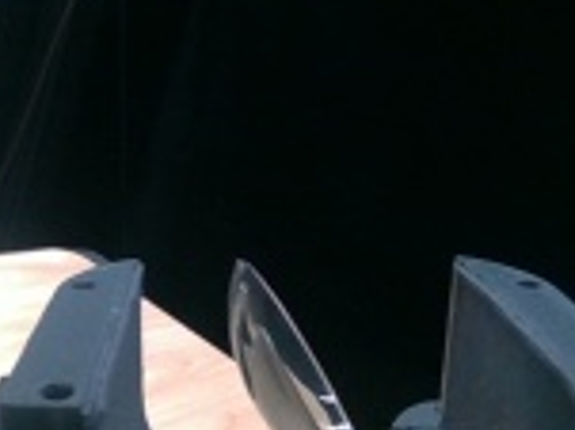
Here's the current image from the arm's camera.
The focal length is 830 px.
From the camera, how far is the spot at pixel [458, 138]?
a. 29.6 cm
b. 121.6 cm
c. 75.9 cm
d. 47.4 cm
b
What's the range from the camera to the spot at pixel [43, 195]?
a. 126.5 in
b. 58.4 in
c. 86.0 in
b
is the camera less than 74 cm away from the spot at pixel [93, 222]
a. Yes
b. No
b
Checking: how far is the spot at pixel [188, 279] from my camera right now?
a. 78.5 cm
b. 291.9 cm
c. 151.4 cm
c
